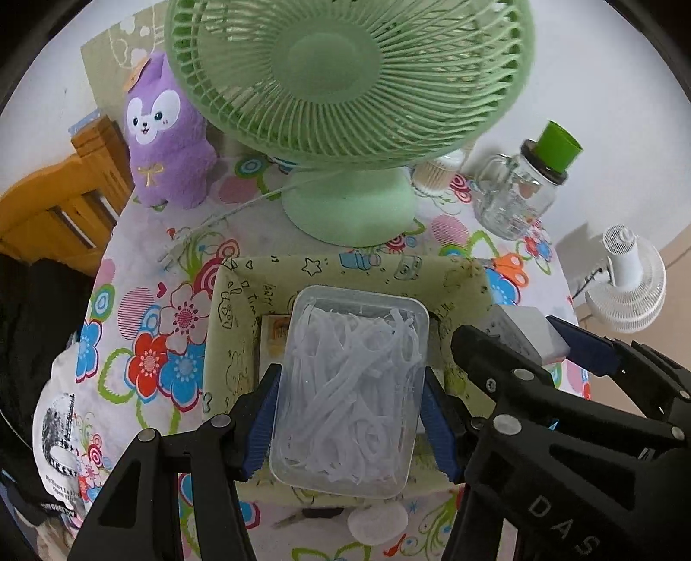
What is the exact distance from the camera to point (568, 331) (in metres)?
0.106

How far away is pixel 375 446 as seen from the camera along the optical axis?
9.4cm

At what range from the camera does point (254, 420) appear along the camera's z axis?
75 millimetres

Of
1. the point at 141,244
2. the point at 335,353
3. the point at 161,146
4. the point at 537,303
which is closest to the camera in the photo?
the point at 335,353

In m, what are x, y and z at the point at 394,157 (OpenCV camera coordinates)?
(0.032, -0.100, 0.162)

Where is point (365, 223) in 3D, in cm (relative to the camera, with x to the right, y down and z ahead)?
(2.0, -8.8, 29.2)

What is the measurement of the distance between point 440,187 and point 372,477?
360mm

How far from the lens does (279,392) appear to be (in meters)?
0.102

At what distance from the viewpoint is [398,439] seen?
0.096 metres

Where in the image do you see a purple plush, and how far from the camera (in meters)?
(164,134), 0.198 meters

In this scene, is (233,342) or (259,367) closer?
(233,342)

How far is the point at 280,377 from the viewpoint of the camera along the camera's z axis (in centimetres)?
10.3

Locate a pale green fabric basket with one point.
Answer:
(346,263)

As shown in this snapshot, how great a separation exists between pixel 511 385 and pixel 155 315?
310 mm

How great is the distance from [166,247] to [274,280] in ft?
0.661

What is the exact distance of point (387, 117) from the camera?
0.381ft

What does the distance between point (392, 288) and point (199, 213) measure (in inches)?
10.49

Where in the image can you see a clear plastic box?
(350, 401)

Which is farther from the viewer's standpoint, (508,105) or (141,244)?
(141,244)

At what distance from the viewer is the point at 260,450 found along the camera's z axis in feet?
0.247
